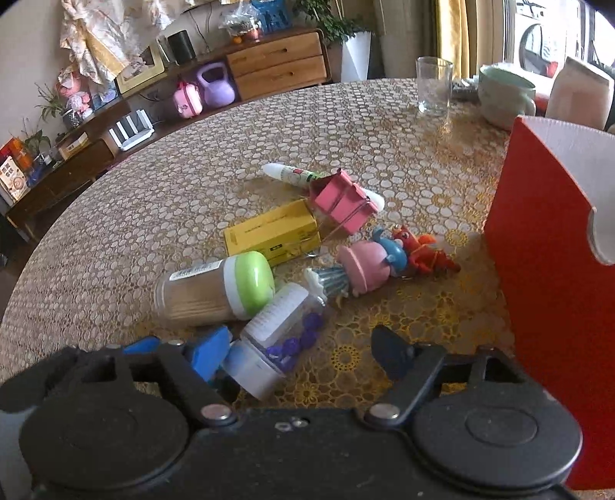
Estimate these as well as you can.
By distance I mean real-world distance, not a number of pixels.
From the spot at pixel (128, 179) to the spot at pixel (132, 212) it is 119 mm.
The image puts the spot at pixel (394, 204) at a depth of 246 mm.
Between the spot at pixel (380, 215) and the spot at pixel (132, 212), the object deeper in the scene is the spot at pixel (132, 212).
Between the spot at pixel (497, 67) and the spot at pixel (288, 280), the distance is 511 mm.
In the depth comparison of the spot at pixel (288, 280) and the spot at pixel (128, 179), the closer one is the spot at pixel (288, 280).
